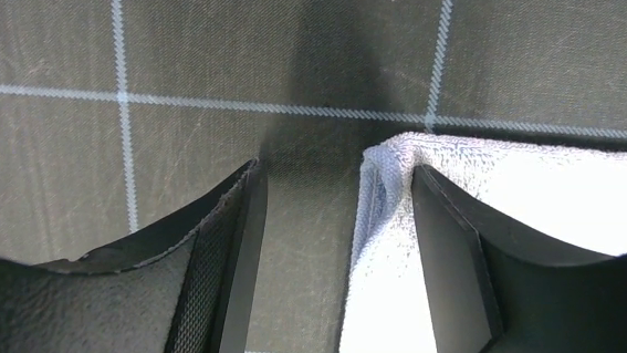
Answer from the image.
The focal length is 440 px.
gripper lateral delta to the towel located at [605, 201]: 96 mm right
